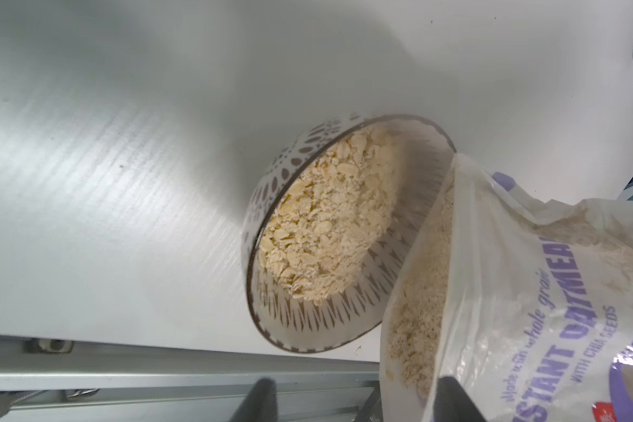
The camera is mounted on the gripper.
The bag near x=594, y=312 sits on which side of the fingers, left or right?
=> Pretty sure it's right.
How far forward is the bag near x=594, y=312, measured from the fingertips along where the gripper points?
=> It's 3 cm.
